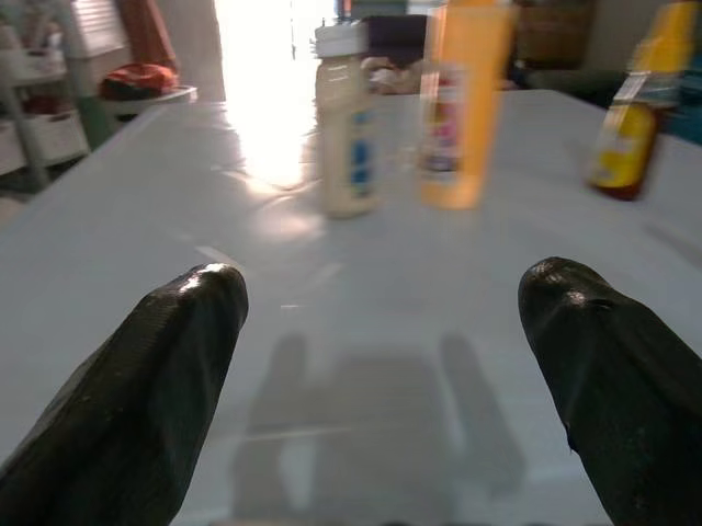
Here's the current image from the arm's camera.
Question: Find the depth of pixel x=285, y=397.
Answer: 216mm.

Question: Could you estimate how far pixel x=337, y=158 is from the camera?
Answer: 348mm.

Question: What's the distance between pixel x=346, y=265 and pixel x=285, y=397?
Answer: 119mm.

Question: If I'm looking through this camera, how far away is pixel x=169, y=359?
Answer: 67mm.

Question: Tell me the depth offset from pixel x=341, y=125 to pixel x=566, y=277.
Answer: -245mm.

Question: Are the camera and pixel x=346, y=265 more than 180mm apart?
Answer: Yep.

